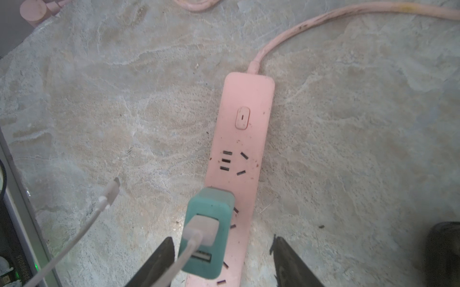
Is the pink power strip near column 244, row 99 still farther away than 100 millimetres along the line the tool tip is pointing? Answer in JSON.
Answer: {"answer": false}
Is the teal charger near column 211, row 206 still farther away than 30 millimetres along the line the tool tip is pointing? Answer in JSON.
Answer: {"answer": false}
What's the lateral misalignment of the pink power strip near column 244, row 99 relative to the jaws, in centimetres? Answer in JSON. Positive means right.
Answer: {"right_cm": 1.7}
